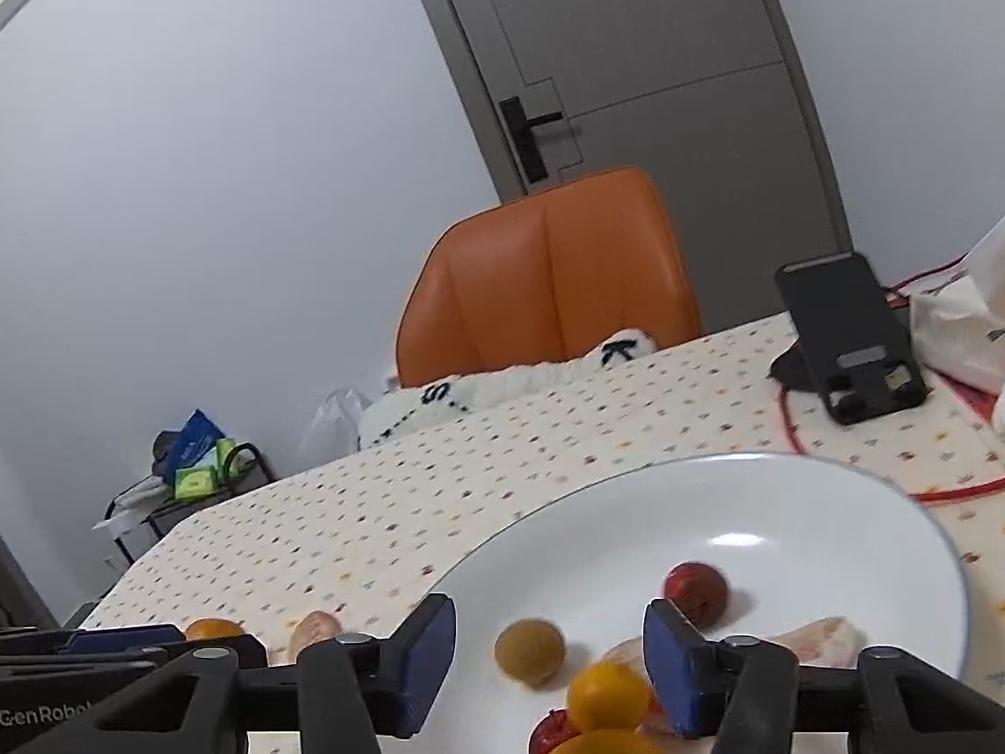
true width of the kiwi ... 2.6 centimetres
point-to-point distance the kiwi near (529, 652)–the white plate near (808, 537) ... 11.8 centimetres
